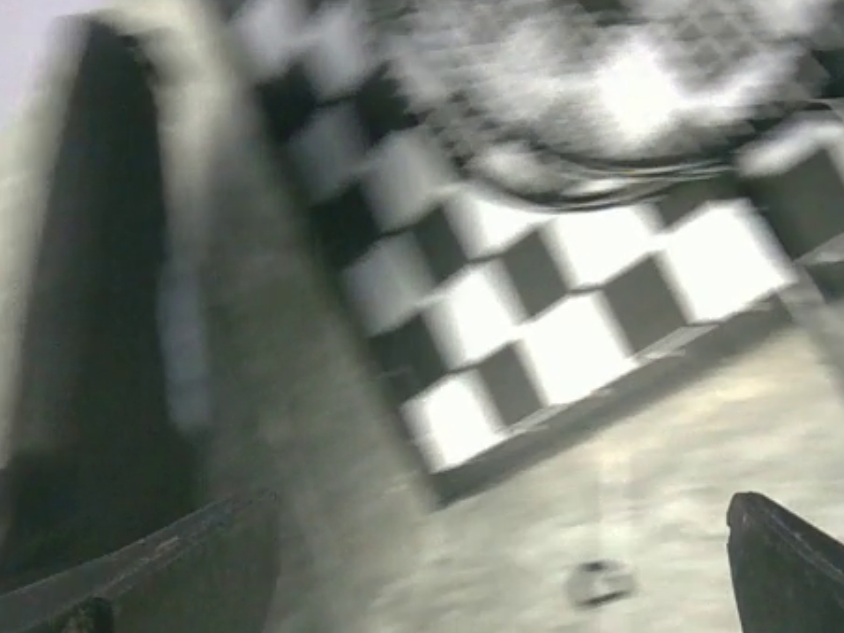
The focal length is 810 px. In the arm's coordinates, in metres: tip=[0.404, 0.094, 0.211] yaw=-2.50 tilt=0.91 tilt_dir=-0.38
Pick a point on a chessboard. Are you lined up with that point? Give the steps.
Chessboard: at (540, 316)
Going straight down, the gripper lands at: (800, 398)
Gap right in the picture ≈ -0.102 m
Gap up in the picture ≈ 0.030 m
Picture right, in the arm's axes = (cos(yaw), sin(yaw)) = (cos(-2.50), sin(-2.50)) = (-0.801, -0.598)
Picture up, in the arm's axes = (-sin(yaw), cos(yaw)) = (0.598, -0.801)
Move = gap right × picture right + gap up × picture up = -0.102 × (-0.801, -0.598) + 0.030 × (0.598, -0.801) = (0.100, 0.037) m
New position = tip + move = (0.404, 0.094) + (0.100, 0.037) = (0.504, 0.131) m
Distance to move = √(0.100² + 0.037²) = 0.107 m
Lined up (within 0.02 m)? 0.107 ≥ 0.02, so no
